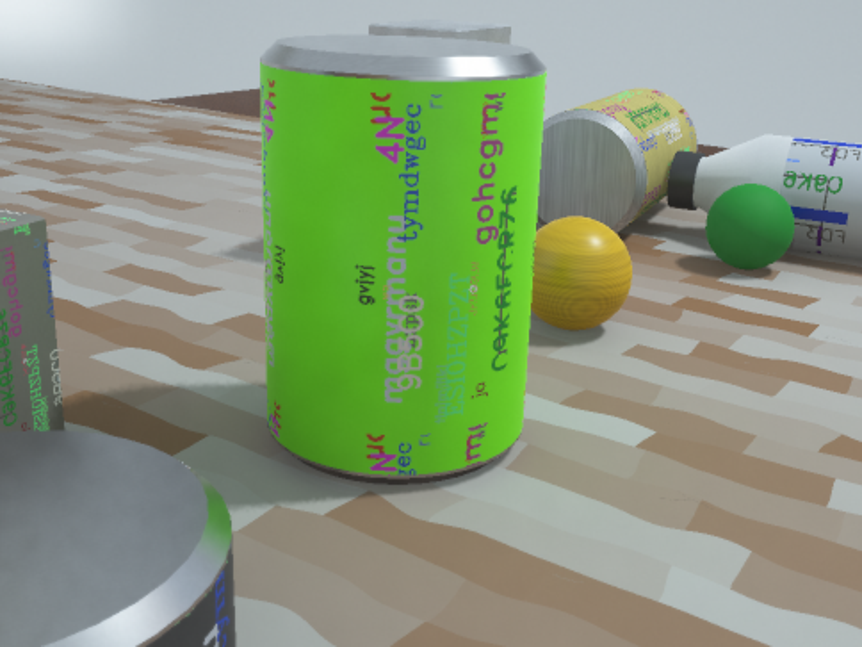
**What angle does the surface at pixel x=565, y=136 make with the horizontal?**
90 deg

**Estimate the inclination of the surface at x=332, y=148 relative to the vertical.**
0 deg

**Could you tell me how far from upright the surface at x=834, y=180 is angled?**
28 deg

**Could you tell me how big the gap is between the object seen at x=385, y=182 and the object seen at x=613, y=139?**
19.5cm

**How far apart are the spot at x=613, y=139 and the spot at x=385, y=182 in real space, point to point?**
26.9cm

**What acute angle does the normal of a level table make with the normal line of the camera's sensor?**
70 deg

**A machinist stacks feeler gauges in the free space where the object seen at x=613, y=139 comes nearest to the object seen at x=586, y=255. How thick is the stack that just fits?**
9.9cm

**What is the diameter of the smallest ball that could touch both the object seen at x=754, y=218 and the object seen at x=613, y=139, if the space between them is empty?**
3.2cm

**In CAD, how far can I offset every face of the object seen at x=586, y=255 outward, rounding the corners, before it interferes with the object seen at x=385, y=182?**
5.6cm

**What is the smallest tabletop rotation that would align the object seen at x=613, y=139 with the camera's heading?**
25 deg

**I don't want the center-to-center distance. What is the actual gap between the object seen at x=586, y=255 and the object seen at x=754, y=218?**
8.9cm

